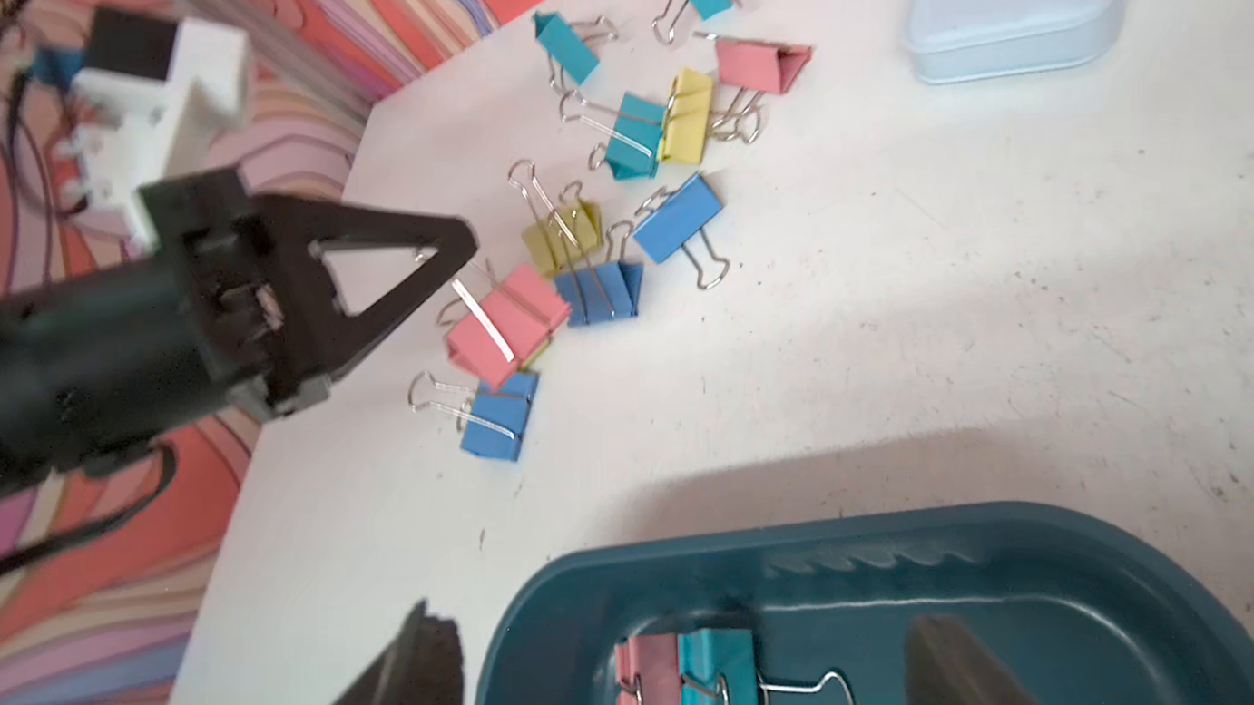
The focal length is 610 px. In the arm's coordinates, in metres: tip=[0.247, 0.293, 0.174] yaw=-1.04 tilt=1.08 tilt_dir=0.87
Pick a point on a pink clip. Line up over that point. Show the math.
Pink clip: pixel (648, 676)
Where the gripper would land: (942, 675)
Gap right in the image ≈ -0.111 m
Gap up in the image ≈ -0.001 m
Image right, in the arm's axes = (cos(yaw), sin(yaw)) = (cos(-1.04), sin(-1.04)) = (0.506, -0.862)
Image up, in the arm's axes = (-sin(yaw), cos(yaw)) = (0.862, 0.506)
Move = gap right × image right + gap up × image up = -0.111 × (0.506, -0.862) + (-0.001) × (0.862, 0.506) = (-0.057, 0.095) m
Target = tip + move = (0.247, 0.293) + (-0.057, 0.095) = (0.190, 0.388) m
Length of the move = √((-0.057)² + 0.095²) = 0.111 m
Lined up already (within 0.02 m)? 0.111 ≥ 0.02, so no
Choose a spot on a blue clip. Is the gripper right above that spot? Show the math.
Blue clip: pixel (679, 214)
Where the gripper would land: (942, 675)
Gap right in the image ≈ -0.106 m
Gap up in the image ≈ 0.221 m
Image right, in the arm's axes = (cos(yaw), sin(yaw)) = (cos(-1.04), sin(-1.04)) = (0.506, -0.862)
Image up, in the arm's axes = (-sin(yaw), cos(yaw)) = (0.862, 0.506)
Move = gap right × image right + gap up × image up = -0.106 × (0.506, -0.862) + 0.221 × (0.862, 0.506) = (0.137, 0.203) m
Target = tip + move = (0.247, 0.293) + (0.137, 0.203) = (0.384, 0.496) m
Length of the move = √(0.137² + 0.203²) = 0.245 m
Lined up (within 0.02 m)? 0.245 ≥ 0.02, so no
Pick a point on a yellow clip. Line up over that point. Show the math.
Yellow clip: pixel (690, 93)
Where the gripper would land: (942, 675)
Gap right in the image ≈ -0.090 m
Gap up in the image ≈ 0.294 m
Image right, in the arm's axes = (cos(yaw), sin(yaw)) = (cos(-1.04), sin(-1.04)) = (0.506, -0.862)
Image up, in the arm's axes = (-sin(yaw), cos(yaw)) = (0.862, 0.506)
Move = gap right × image right + gap up × image up = -0.090 × (0.506, -0.862) + 0.294 × (0.862, 0.506) = (0.208, 0.226) m
Target = tip + move = (0.247, 0.293) + (0.208, 0.226) = (0.455, 0.519) m
Length of the move = √(0.208² + 0.226²) = 0.307 m
Lined up already (within 0.02 m)? 0.307 ≥ 0.02, so no
